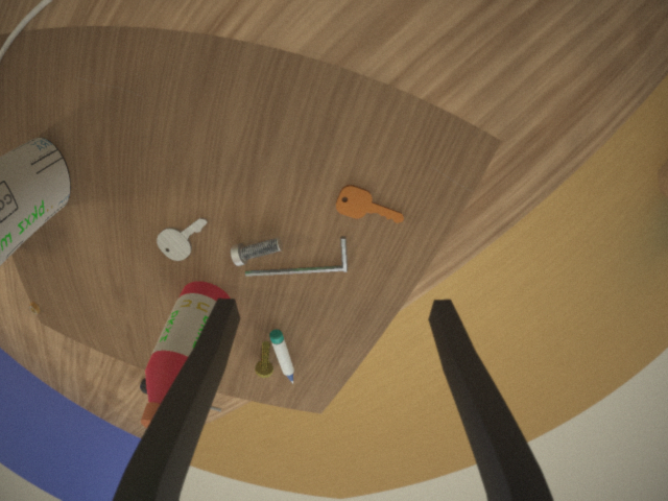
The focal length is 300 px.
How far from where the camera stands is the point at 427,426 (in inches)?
81.46

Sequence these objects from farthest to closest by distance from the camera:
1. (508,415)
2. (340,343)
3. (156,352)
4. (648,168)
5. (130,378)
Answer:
1. (648,168)
2. (130,378)
3. (340,343)
4. (156,352)
5. (508,415)

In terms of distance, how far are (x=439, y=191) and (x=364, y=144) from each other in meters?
0.059

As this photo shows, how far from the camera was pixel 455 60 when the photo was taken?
139 millimetres

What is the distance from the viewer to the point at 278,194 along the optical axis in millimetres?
189

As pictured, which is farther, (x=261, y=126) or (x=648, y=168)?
(x=648, y=168)

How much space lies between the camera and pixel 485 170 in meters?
0.178

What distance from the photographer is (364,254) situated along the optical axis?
0.711 feet

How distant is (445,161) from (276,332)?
0.644 feet

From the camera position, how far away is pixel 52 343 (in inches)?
12.51

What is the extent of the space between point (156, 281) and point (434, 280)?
236mm

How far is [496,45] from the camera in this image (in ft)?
0.429

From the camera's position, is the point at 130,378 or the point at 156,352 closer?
the point at 156,352

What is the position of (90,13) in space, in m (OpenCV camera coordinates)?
(-0.157, -0.153, 0.106)

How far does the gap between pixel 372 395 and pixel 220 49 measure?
1865 millimetres

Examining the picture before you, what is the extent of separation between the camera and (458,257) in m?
0.220

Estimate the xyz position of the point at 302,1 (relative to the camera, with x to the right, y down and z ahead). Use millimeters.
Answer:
(-17, -132, 122)
